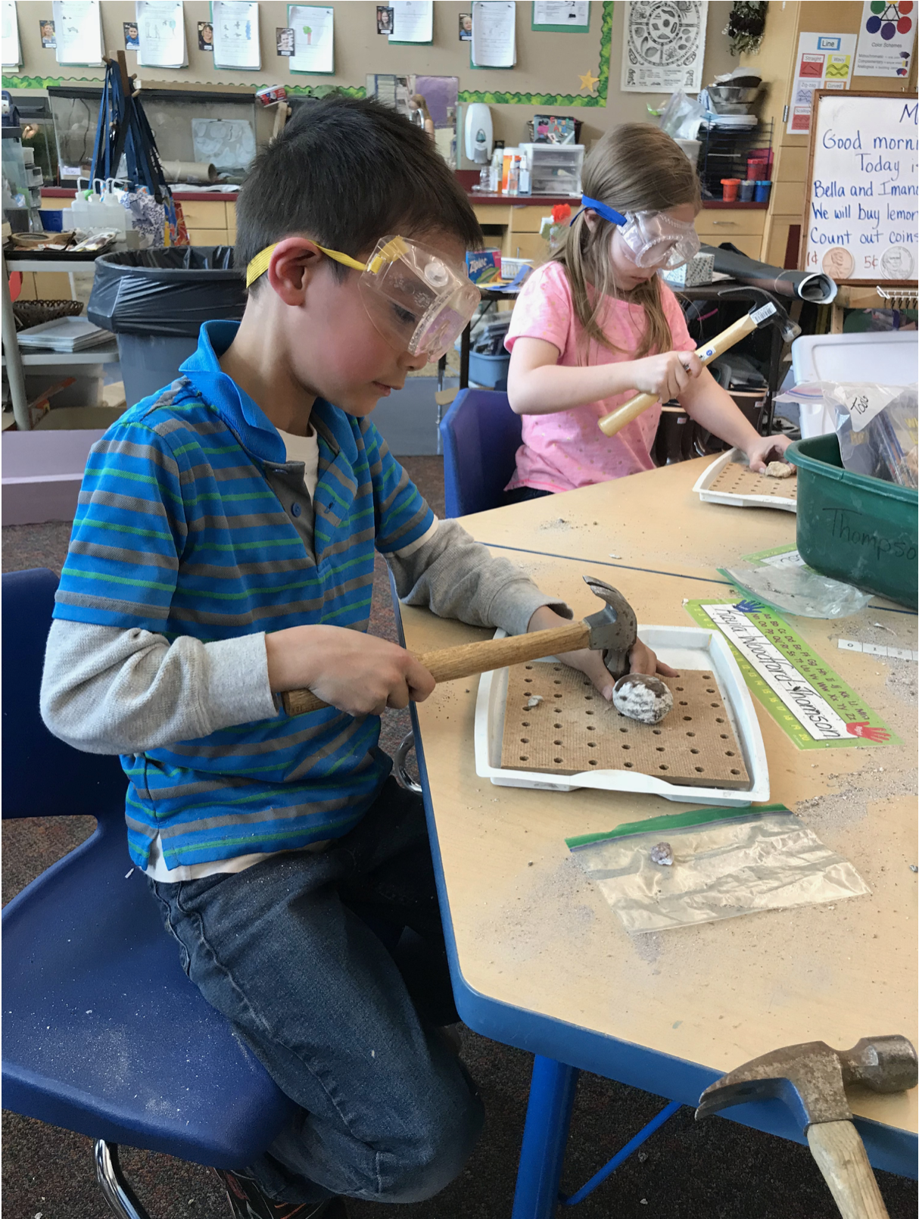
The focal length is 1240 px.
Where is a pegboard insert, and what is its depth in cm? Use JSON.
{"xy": [618, 737], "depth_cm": 100.1}
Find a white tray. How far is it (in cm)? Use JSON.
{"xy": [629, 780], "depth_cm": 94.4}
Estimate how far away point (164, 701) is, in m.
0.95
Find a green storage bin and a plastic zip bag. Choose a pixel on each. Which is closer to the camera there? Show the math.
Green storage bin: at (855, 523), depth ≈ 121.2 cm
Plastic zip bag: at (712, 865), depth ≈ 88.3 cm
Comparison: 88.3 < 121.2
Closer to the camera: plastic zip bag
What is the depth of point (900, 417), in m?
1.27
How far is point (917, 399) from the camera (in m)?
1.28
